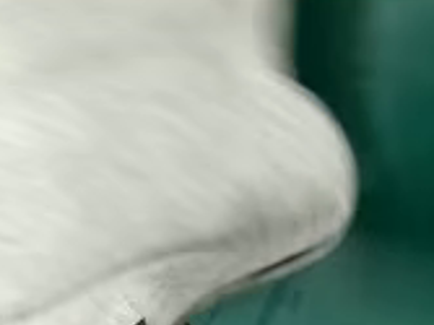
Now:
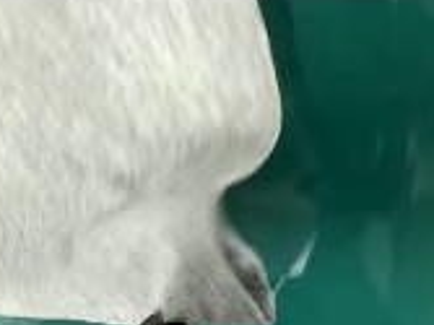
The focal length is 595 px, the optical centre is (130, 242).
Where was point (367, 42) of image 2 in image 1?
out of view
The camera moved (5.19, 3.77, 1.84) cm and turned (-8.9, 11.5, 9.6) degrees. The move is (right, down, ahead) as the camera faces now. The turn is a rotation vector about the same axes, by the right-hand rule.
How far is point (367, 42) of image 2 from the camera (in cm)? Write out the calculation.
Match in image 1: out of view, so can't triangulate
Depth by eye ≈ 13.7 cm
